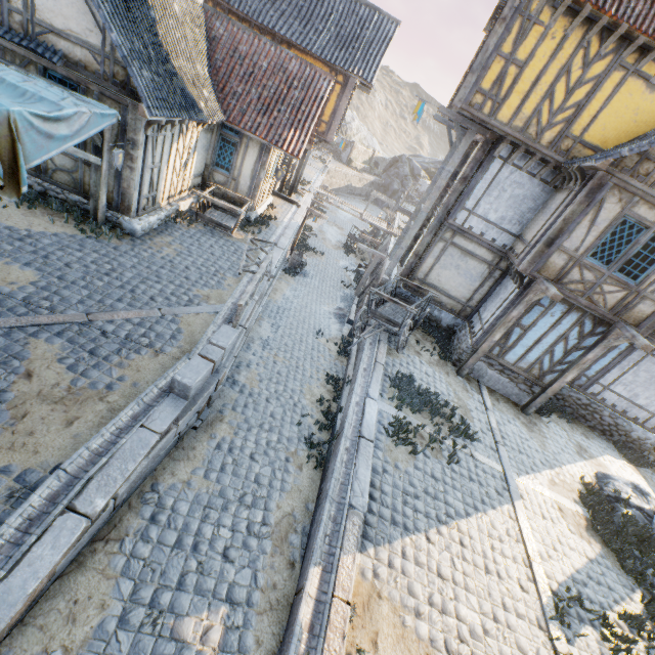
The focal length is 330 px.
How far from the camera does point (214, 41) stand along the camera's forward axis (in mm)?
12484

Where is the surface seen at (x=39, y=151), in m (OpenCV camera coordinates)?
(-5.63, -3.43, 6.40)

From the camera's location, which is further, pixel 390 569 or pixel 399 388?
pixel 399 388

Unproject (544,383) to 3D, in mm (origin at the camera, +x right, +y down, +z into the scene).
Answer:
(7564, 1940, 11391)

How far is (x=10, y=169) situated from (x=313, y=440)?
324 inches

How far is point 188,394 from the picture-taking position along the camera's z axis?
5.98 m

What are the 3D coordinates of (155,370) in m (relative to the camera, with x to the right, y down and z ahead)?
(-3.41, 0.86, 6.48)

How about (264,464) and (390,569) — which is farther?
(264,464)

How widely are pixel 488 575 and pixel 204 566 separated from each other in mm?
5076

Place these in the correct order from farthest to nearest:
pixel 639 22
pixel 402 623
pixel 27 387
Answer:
pixel 639 22, pixel 27 387, pixel 402 623

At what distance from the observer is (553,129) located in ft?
31.6

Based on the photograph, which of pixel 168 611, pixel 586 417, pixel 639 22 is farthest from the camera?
pixel 586 417

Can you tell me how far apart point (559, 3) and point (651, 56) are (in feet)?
8.90

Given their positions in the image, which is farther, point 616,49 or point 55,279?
point 616,49

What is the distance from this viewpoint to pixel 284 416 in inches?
334

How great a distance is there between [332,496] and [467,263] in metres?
10.0

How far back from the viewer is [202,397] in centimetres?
645

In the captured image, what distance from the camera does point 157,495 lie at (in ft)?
17.7

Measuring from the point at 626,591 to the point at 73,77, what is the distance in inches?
688

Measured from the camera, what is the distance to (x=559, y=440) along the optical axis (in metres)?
11.1

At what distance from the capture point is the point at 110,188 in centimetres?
940

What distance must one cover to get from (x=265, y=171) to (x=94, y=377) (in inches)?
433

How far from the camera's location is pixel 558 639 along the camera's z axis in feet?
18.3
